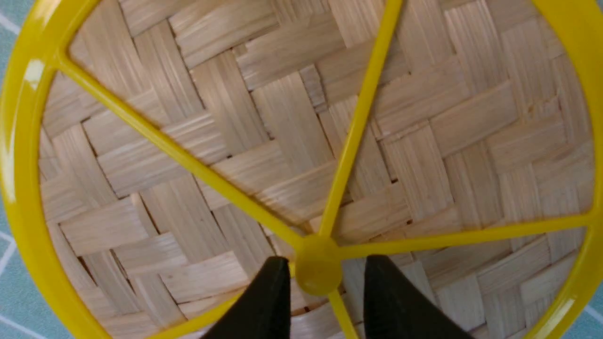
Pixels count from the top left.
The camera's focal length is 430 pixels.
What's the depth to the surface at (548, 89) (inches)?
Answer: Its depth is about 5.0 in.
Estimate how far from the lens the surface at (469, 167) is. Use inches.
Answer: Depth: 5.3 in.
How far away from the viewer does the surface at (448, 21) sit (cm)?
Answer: Looks like 12.0 cm.
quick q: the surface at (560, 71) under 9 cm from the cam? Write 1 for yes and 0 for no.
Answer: 0
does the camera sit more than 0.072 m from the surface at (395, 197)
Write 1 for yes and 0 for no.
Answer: 1
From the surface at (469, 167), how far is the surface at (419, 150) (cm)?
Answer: 1.7 cm or so.
